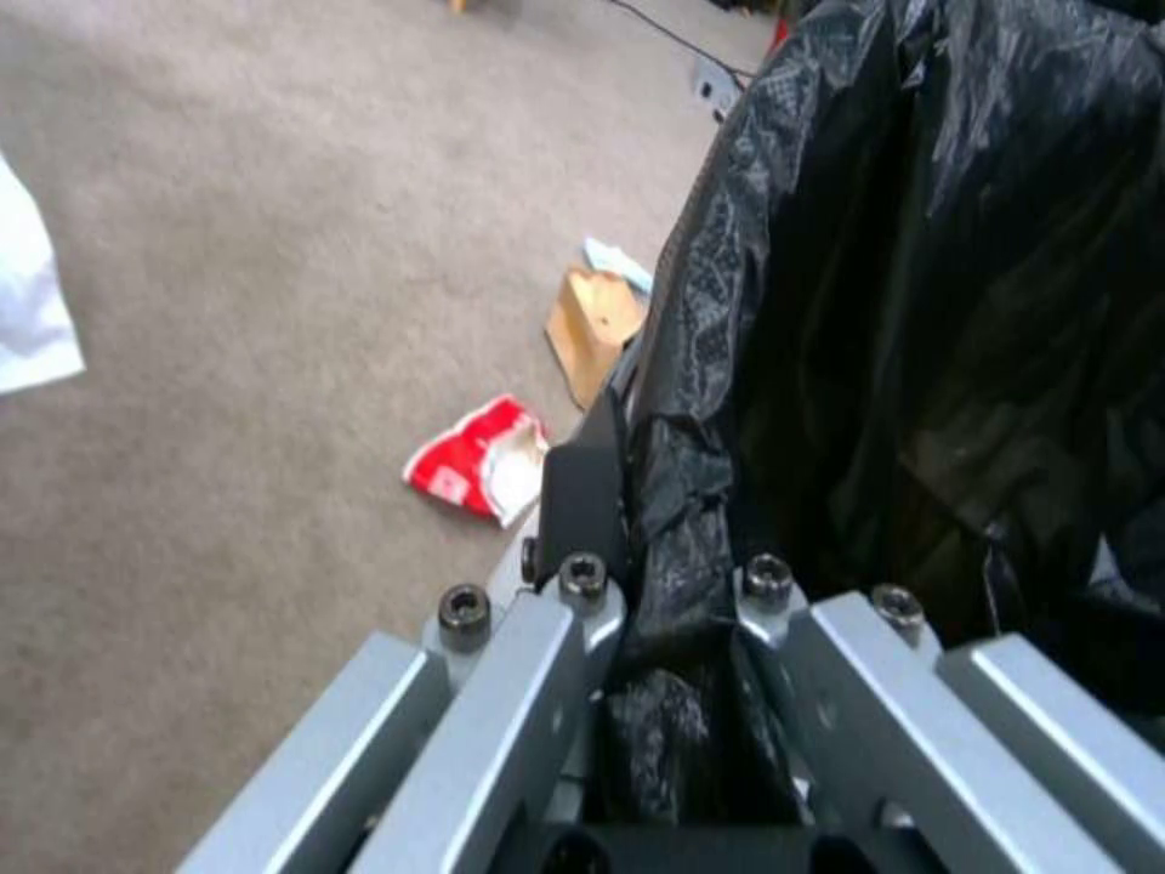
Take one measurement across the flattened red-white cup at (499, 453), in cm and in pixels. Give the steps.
True size ≈ 12.6 cm
Opposite edges: (447, 503), (537, 418)
Apparent size = √((537 − 447)² + (503 − 418)²) = 124 px
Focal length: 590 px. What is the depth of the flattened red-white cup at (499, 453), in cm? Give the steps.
Distance from the camera = focal length × true size ÷ apparent size = 590 × 12.6 ÷ 124 = 60.0 cm
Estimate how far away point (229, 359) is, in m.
0.62
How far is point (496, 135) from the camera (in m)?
1.19
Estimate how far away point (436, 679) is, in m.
0.09
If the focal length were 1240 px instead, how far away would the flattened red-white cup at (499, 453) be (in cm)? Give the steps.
Distance from the camera = focal length × true size ÷ apparent size = 1240 × 12.6 ÷ 124 = 126.0 cm
